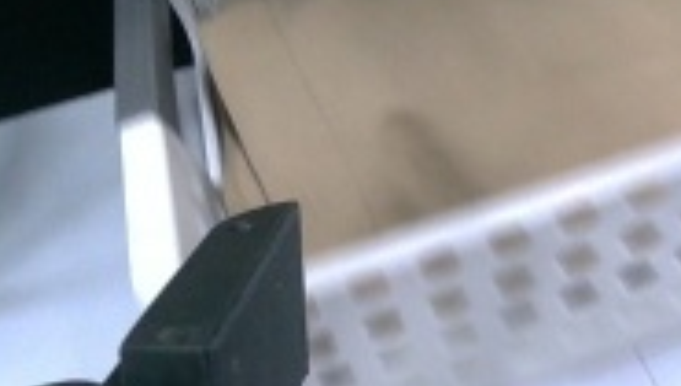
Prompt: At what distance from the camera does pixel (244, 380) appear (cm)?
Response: 8.1cm.

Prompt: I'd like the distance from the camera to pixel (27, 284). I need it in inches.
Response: 11.1in.

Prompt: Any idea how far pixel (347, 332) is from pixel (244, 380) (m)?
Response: 0.085m.

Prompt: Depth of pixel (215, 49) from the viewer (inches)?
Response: 12.0in.

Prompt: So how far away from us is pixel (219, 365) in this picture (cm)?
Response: 7.4cm.

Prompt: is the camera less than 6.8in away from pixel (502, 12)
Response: Nope.

